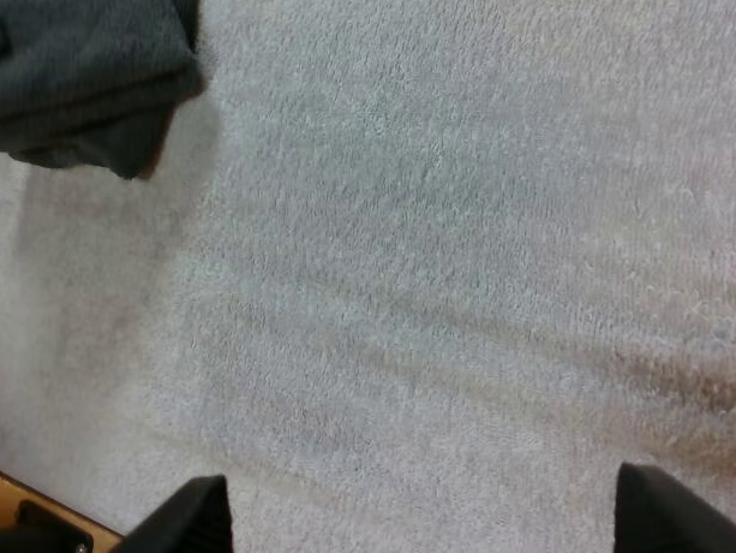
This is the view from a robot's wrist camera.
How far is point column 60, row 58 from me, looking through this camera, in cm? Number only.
44.5
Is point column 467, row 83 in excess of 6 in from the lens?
Yes.
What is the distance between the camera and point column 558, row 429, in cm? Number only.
33.2
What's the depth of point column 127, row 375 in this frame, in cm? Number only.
47.5
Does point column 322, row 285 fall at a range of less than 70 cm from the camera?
Yes.
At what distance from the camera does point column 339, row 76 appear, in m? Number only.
0.411
